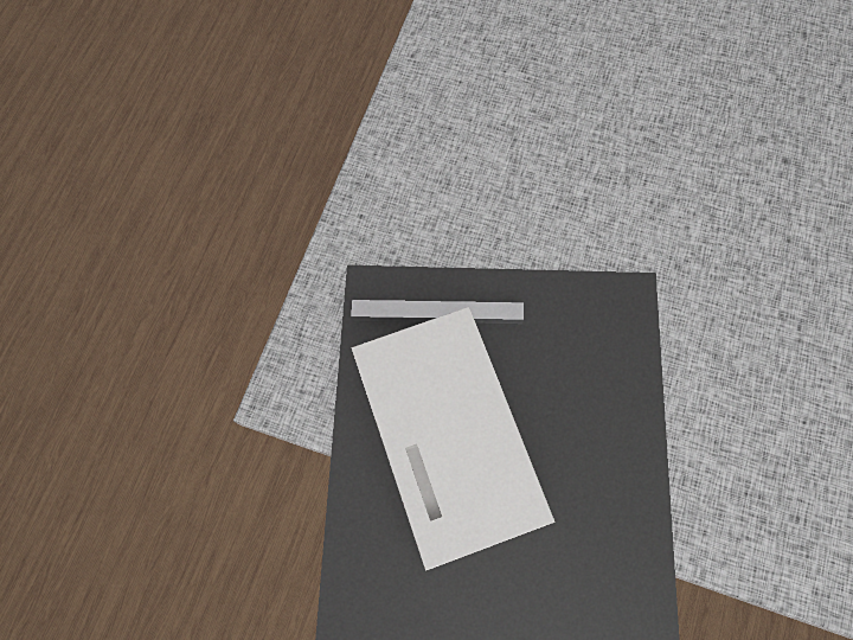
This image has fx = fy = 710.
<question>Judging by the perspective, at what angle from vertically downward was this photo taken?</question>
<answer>19°.</answer>
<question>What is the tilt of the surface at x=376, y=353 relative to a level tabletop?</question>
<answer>0°.</answer>
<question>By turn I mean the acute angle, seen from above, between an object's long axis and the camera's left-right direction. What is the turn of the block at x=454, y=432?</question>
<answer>70°.</answer>
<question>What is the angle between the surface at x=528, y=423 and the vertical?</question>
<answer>90°.</answer>
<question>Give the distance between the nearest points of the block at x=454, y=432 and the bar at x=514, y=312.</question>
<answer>0.6 centimeters.</answer>
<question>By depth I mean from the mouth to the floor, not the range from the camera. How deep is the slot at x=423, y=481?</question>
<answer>1.5 centimeters.</answer>
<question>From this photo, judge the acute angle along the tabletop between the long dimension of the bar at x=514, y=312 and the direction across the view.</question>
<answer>2°.</answer>
